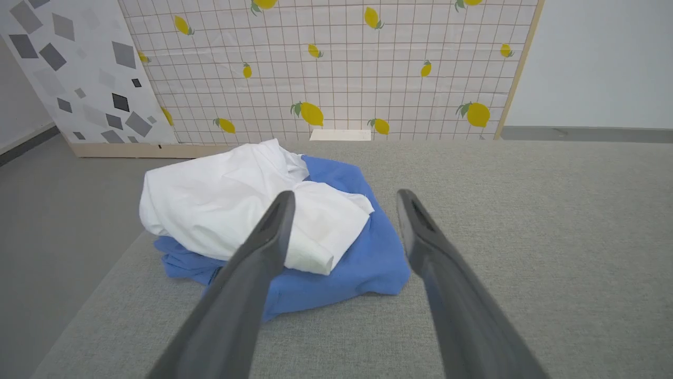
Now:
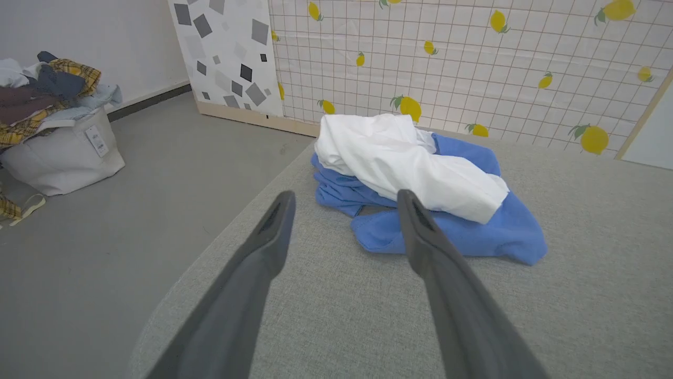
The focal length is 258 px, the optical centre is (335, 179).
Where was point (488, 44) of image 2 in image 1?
[368, 41]
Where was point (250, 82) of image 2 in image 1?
[128, 112]
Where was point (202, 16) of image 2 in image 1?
[49, 45]
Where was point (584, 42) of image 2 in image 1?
[450, 28]
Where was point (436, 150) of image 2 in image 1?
[308, 174]
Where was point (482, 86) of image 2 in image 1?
[373, 82]
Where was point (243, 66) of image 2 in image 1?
[115, 95]
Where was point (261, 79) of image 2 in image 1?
[140, 107]
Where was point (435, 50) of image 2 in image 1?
[320, 53]
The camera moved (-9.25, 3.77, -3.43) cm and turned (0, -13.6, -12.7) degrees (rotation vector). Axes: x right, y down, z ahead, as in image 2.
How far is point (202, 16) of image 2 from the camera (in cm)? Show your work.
In image 1: (49, 45)
Lens distortion: too large to triangulate
Depth by eye ≈ 108.4 cm
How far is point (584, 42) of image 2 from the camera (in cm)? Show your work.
In image 1: (450, 28)
Lens distortion: too large to triangulate
Depth by eye ≈ 67.2 cm
